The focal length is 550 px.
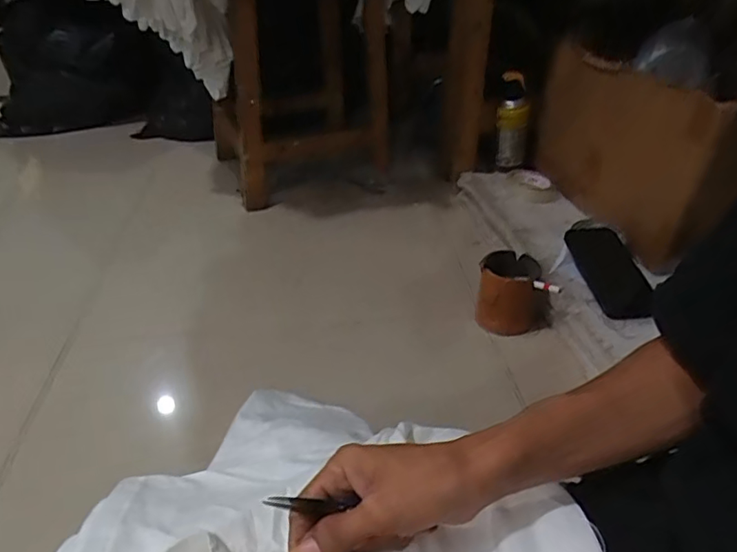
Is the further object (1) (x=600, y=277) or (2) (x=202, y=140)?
(2) (x=202, y=140)

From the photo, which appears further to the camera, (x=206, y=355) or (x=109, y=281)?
(x=109, y=281)

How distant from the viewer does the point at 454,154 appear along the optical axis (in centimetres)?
123.5

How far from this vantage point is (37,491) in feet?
2.09

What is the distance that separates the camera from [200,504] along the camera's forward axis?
41.9 cm

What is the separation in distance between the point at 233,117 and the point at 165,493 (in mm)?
1005

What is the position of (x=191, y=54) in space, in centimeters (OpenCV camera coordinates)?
(-34.0, -42.8, 106.0)

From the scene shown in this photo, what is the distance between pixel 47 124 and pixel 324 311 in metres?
1.19

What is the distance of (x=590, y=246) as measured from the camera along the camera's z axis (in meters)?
0.85

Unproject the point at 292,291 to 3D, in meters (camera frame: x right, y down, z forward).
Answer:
(-0.125, 0.025, 0.902)

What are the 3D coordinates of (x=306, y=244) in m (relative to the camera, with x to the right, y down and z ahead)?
(-0.116, -0.058, 1.021)

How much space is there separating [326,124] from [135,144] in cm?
49.9

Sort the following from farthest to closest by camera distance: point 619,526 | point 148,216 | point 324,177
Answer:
point 148,216 → point 324,177 → point 619,526

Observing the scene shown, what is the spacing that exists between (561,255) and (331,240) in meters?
0.41

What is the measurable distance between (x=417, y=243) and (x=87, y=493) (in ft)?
2.13

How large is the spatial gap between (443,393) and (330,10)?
0.82 meters

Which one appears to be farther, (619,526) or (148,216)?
(148,216)

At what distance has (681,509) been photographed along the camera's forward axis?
0.34 meters

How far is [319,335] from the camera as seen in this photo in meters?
0.81

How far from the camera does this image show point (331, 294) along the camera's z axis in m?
0.90

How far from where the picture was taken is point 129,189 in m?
1.44

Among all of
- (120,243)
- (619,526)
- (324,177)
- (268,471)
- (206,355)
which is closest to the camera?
(619,526)

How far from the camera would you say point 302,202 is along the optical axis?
3.747ft
